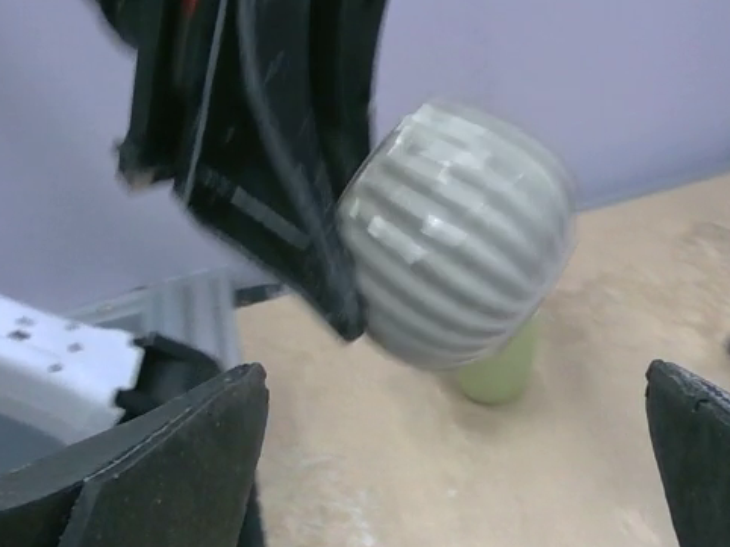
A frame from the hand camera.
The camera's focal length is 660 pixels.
Would a 4.7 cm slot accommodate the mug widthwise? (Y/N)
N

Can you tell me whether the pale green cup or the mug is closer to the camera?
mug

